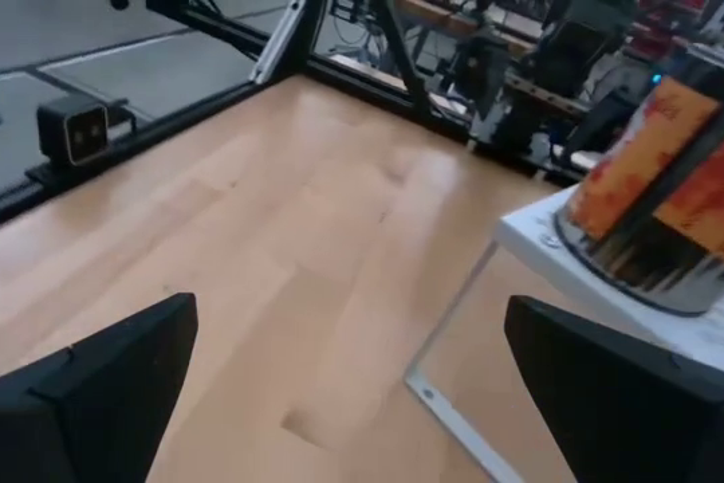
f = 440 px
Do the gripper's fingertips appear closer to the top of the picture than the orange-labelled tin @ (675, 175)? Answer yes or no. No.
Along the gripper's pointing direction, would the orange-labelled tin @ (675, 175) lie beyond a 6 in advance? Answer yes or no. no
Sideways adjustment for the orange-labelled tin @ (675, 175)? With respect to the gripper tips, the lateral displacement of the orange-labelled tin @ (675, 175) is 12.4 cm right.
